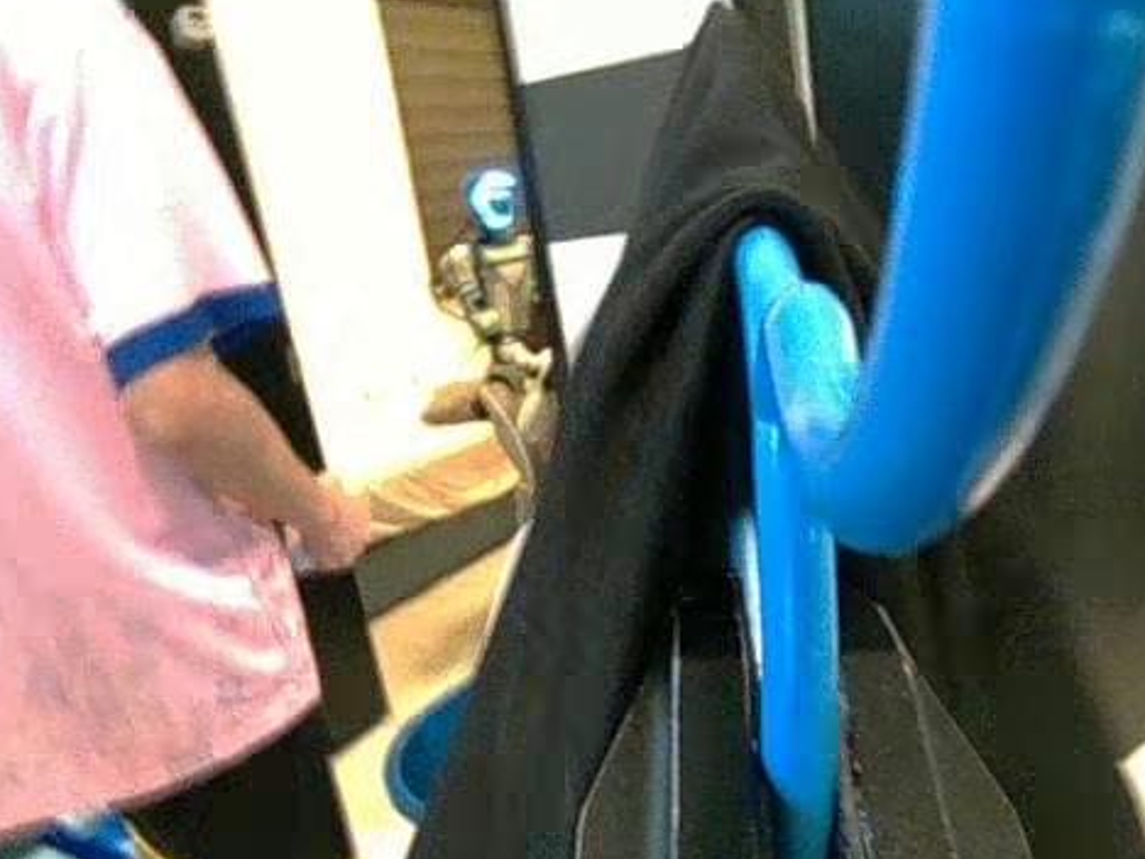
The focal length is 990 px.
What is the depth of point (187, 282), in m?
0.721
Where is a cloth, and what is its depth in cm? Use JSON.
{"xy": [103, 627], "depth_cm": 74.1}
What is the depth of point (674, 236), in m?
0.103
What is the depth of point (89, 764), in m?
0.767
